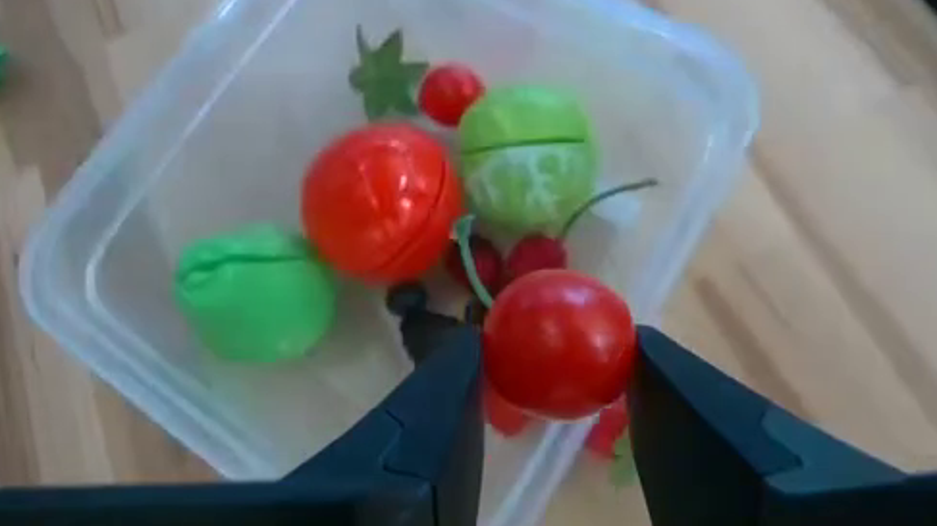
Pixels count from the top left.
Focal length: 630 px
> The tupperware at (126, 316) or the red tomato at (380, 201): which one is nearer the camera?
red tomato
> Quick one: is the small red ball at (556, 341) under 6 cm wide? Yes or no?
yes
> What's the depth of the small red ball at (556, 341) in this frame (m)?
0.091
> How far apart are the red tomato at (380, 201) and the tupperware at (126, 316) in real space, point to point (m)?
0.127
